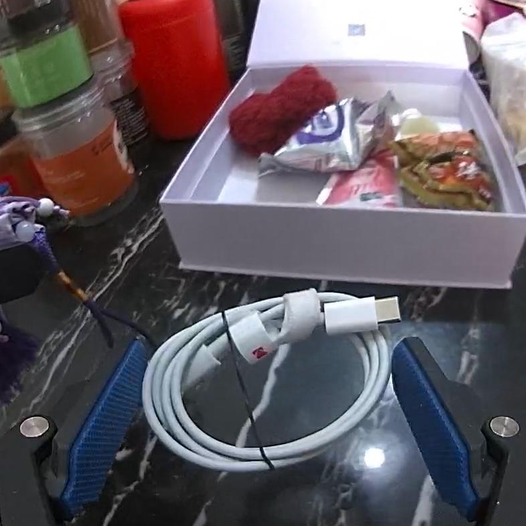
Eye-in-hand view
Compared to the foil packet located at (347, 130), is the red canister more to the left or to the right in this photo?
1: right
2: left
2

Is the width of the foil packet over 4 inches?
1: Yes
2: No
2

